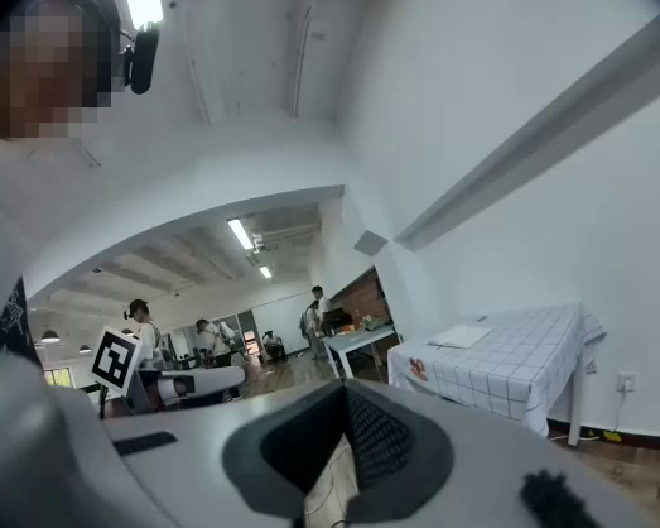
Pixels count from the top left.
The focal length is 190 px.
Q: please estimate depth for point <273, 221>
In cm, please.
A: Approximately 384.2 centimeters.
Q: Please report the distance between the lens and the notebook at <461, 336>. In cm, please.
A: Approximately 72.1 centimeters.
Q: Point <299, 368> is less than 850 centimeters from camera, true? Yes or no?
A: Yes.
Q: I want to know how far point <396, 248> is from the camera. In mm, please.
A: Approximately 1475 millimeters.
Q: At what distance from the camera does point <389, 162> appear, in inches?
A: Approximately 50.2 inches.
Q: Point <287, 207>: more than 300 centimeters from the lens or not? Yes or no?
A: Yes.
